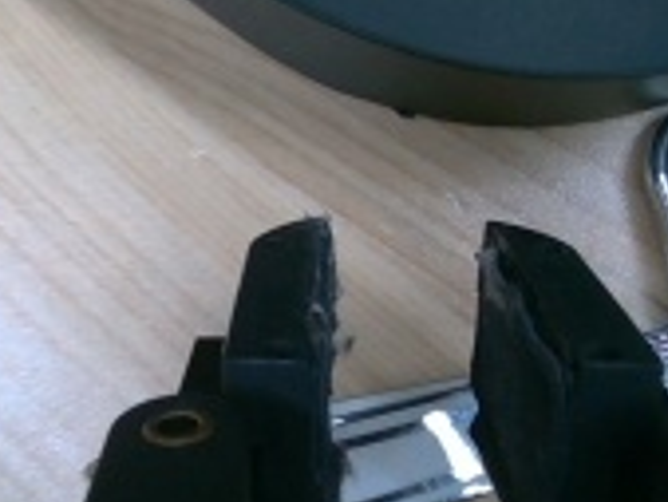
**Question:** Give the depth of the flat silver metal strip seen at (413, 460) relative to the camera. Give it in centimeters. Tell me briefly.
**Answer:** Looks like 10.9 centimeters.

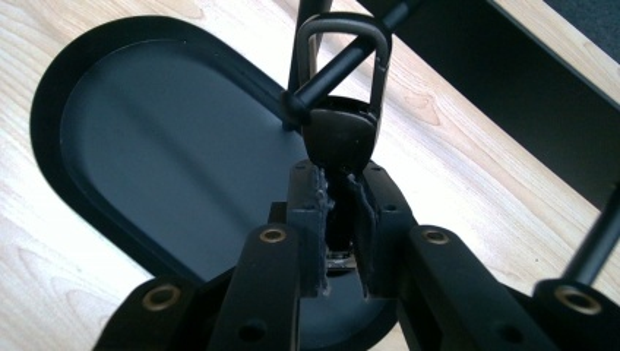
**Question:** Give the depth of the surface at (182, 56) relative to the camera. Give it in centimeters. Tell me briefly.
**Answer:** Looks like 25.0 centimeters.

